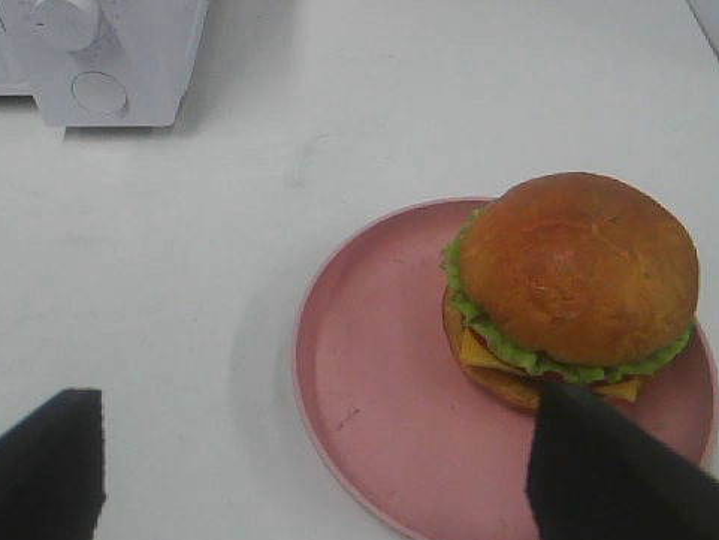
Q1. Report the depth value at the spot at pixel (486, 406). Measure in centimeters.
A1. 39.0 cm

Q2. How far from the pink plate at (392, 380) is the burger at (574, 283)? Measure in centimeters.
A2. 11.5 cm

Q3. Is the separation between the pink plate at (392, 380) and the camera under 20 cm? Write 1 for yes and 0 for no.
A3. 0

Q4. For the spot at pixel (88, 509) and the spot at pixel (307, 477), whose distance to the camera is larger?
A4. The spot at pixel (307, 477)

